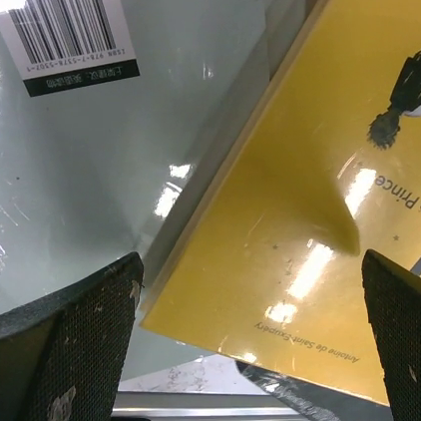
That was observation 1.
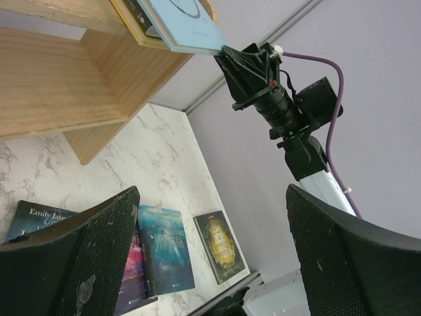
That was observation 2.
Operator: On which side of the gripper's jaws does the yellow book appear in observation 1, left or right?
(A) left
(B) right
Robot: B
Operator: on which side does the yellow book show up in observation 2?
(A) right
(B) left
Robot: B
